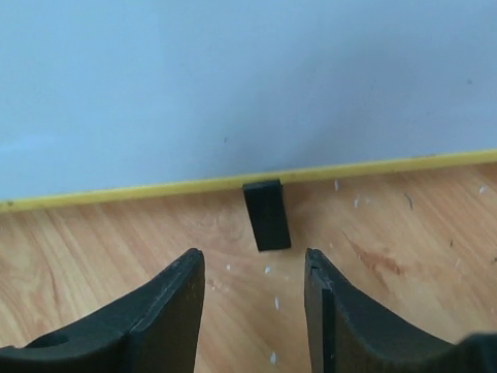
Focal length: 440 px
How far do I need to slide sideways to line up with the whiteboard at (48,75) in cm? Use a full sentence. Laterally, the whiteboard at (48,75) lies away from the gripper tips by 6.2 cm left.
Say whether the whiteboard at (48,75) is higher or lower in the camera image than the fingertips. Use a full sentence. In the camera image, the whiteboard at (48,75) appears higher than the fingertips.
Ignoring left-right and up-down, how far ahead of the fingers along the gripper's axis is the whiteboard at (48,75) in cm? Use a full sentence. The whiteboard at (48,75) lies ahead of the gripper tips, along the gripper axis, by 3.5 cm.
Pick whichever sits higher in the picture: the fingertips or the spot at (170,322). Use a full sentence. The fingertips are higher in the picture.
